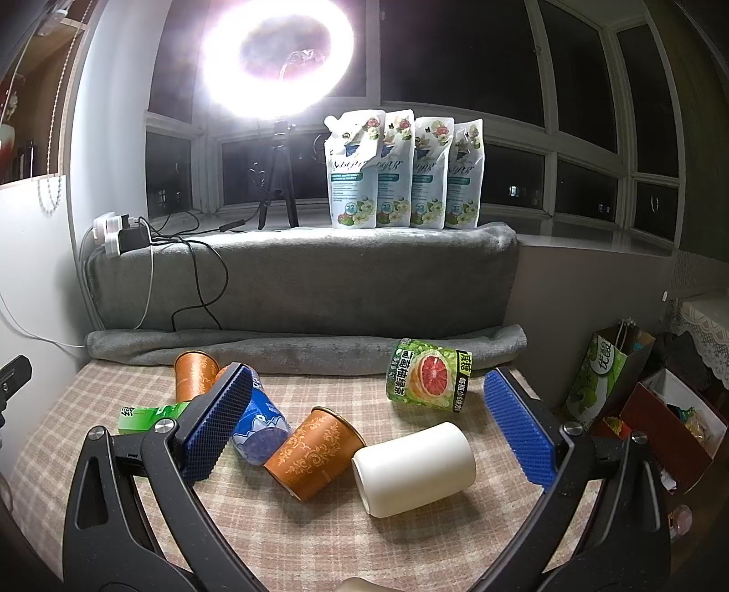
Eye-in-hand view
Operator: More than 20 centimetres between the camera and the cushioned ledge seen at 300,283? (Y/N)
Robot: Y.
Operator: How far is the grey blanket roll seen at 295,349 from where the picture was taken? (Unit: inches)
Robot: About 15.6 inches.
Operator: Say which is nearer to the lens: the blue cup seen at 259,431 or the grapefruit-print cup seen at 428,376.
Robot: Looks like the blue cup.
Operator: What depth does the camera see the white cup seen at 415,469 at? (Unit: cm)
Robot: The white cup seen at 415,469 sits about 18.9 centimetres away.
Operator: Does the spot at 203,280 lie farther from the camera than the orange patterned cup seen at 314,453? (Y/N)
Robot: Y.
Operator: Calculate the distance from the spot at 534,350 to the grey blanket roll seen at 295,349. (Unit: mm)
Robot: Straight line: 452 millimetres.
